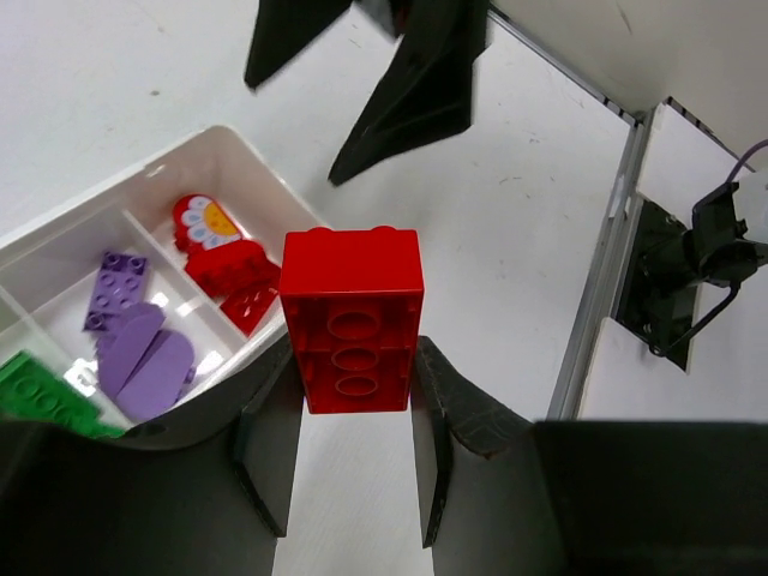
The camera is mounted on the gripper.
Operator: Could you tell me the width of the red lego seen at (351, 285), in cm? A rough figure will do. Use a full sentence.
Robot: The width across the red lego seen at (351, 285) works out to 3 cm.
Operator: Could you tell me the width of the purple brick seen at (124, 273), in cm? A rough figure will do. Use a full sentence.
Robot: The width across the purple brick seen at (124, 273) works out to 3 cm.
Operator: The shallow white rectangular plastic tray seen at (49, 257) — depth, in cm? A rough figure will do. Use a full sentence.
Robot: The camera is separated from the shallow white rectangular plastic tray seen at (49, 257) by 30 cm.
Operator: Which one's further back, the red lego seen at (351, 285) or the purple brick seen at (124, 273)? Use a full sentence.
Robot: Between the red lego seen at (351, 285) and the purple brick seen at (124, 273), the greater distance from the camera belongs to the purple brick.
